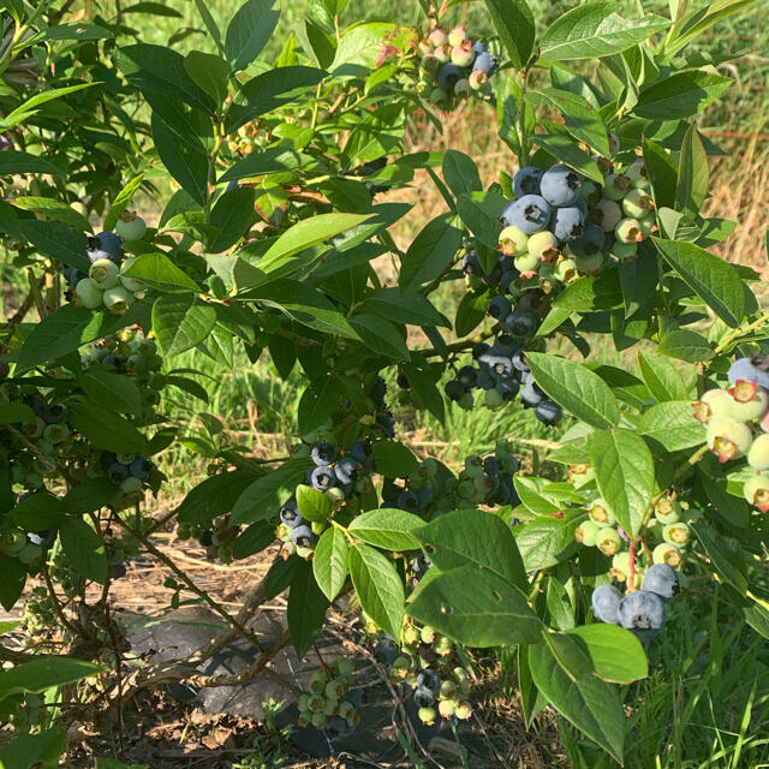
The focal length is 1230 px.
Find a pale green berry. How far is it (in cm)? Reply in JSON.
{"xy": [728, 437], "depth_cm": 37.3}
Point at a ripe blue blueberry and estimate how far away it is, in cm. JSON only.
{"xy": [642, 614], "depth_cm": 39.8}
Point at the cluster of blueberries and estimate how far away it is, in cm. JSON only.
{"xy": [574, 220], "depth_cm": 42.4}
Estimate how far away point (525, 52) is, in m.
0.477
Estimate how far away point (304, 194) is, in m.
0.571
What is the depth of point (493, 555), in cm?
37.3
